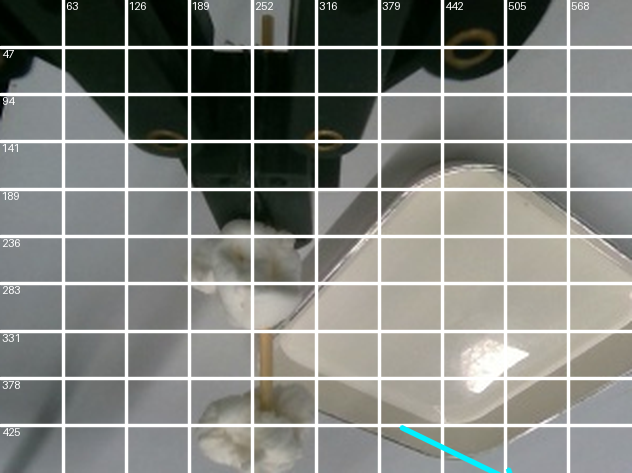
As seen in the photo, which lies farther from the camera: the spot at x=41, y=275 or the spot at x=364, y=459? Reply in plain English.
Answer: The spot at x=364, y=459 lies farther out.
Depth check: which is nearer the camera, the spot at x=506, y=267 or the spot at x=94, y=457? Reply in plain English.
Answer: The nearer one is the spot at x=506, y=267.
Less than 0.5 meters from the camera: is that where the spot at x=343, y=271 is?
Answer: Yes.
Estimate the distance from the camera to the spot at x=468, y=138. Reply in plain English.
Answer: Roughly 0.166 meters.
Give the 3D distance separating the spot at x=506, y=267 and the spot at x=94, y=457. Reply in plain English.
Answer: I get 0.285 meters.
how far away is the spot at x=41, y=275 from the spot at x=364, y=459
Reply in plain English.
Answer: Straight line: 0.220 meters.
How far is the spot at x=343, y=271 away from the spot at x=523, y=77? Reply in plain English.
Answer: It comes to 0.102 meters.
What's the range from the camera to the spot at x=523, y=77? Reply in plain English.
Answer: It's 0.153 meters away.
